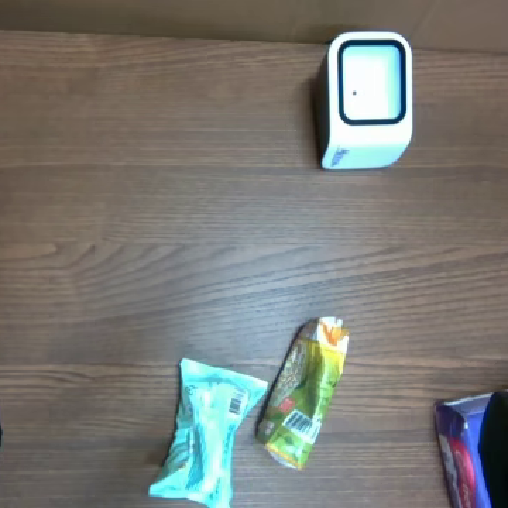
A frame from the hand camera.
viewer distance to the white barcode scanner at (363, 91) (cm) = 46.6
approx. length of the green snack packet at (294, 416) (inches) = 5.5
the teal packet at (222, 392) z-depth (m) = 0.432
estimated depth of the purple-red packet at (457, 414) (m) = 0.434
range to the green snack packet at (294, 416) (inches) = 16.1
